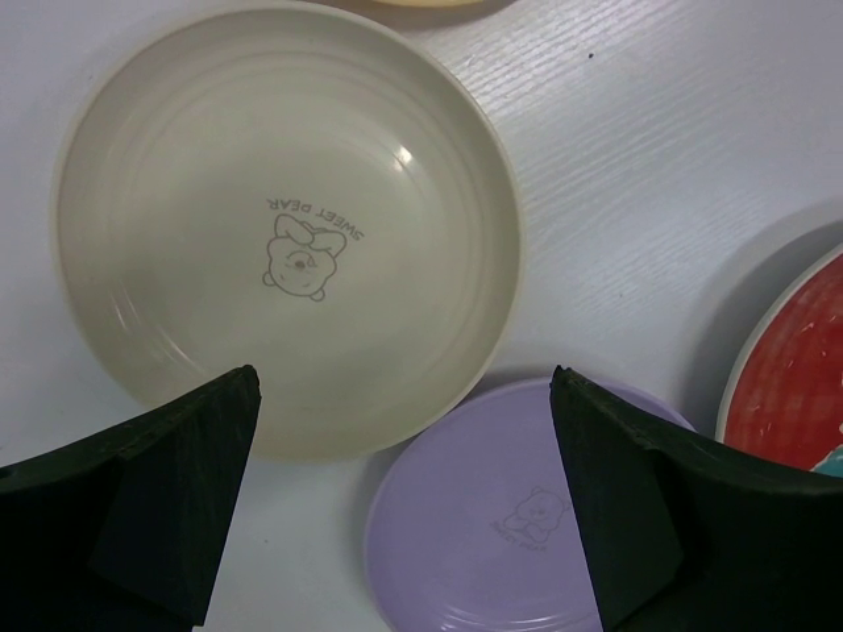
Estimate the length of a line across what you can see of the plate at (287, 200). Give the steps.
Real size ≈ 19.4 cm
Edge pixels: (73, 132), (507, 320)
Apparent size = √((507 − 73)² + (320 − 132)²) = 473 px
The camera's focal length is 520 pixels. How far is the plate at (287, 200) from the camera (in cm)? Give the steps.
Distance = focal length × real size / apparent size = 520 × 19.4 / 473 = 21.3 cm
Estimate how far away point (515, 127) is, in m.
0.237
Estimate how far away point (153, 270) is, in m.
0.235
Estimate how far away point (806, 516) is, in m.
0.050
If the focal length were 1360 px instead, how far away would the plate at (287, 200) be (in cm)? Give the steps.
Distance = focal length × real size / apparent size = 1360 × 19.4 / 473 = 55.8 cm
